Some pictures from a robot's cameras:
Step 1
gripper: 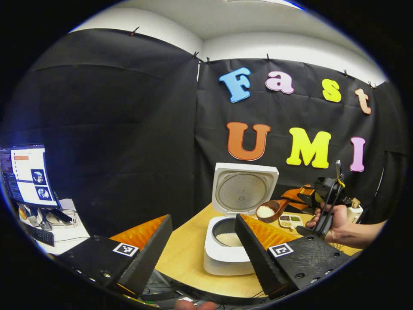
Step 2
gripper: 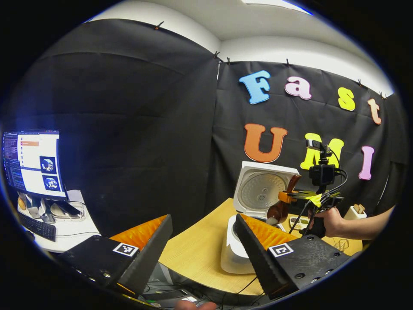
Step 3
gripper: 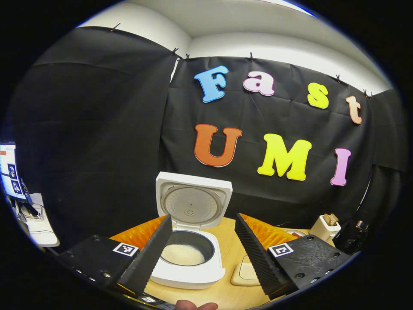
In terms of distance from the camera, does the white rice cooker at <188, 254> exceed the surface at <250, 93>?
no
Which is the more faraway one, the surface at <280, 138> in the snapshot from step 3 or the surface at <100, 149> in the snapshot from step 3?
The surface at <280, 138> in the snapshot from step 3 lies farther out.
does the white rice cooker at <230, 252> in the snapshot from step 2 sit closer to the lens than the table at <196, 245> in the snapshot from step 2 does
yes
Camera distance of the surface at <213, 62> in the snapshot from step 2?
Looks like 91.8 centimetres.
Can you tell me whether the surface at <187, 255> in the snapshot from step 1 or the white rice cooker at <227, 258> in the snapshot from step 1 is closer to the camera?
The closer one is the white rice cooker at <227, 258> in the snapshot from step 1.
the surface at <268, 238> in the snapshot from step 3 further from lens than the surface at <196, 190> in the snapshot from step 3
no
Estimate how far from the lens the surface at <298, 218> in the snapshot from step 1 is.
That's 58.2 centimetres.
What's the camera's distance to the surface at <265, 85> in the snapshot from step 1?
About 82.0 centimetres.
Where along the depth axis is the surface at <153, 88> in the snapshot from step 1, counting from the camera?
That's 71.0 centimetres.
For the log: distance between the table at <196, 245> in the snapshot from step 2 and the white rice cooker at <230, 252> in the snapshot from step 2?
Looks like 22.4 centimetres.
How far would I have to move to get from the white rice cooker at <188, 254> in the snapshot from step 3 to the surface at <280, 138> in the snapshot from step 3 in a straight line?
That's roughly 83.8 centimetres.
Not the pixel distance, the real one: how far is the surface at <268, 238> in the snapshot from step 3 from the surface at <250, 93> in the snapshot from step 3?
Somewhere around 92.6 centimetres.
